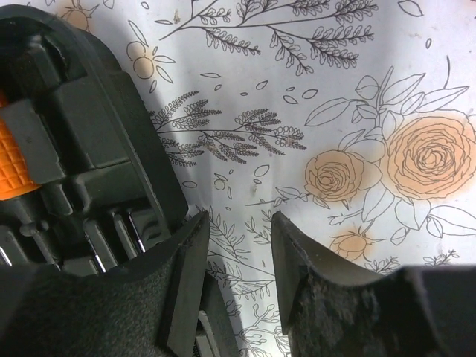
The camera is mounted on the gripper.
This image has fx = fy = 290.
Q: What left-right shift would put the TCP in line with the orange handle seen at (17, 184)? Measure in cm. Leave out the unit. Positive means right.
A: -10.9
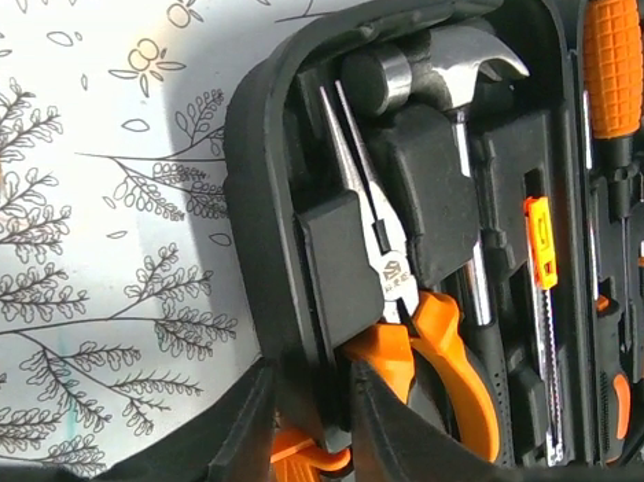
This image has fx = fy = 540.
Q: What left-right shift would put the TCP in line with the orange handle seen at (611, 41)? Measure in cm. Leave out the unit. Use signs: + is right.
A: 12.8
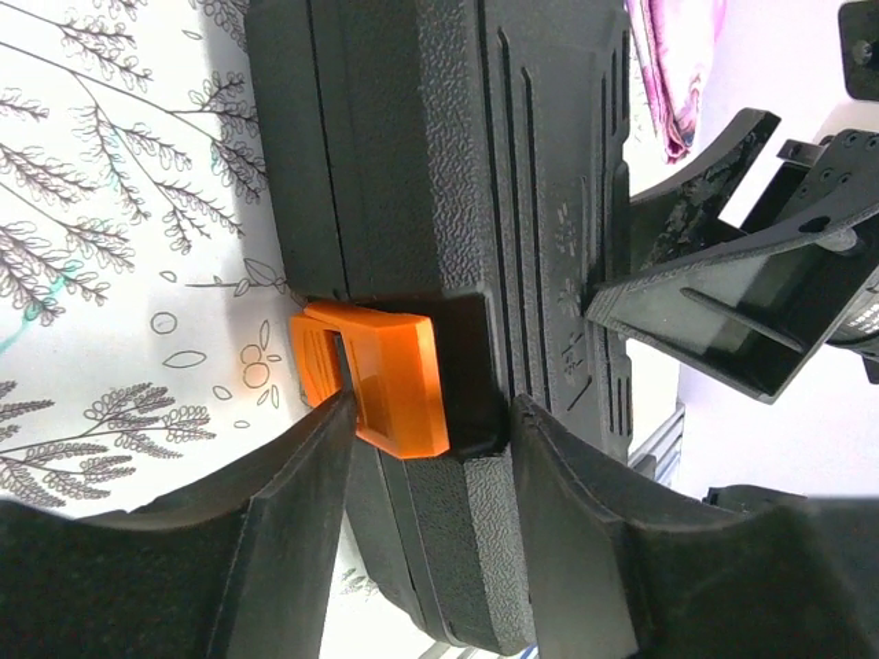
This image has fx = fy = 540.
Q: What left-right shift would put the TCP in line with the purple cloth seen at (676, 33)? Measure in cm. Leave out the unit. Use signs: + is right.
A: 19.9
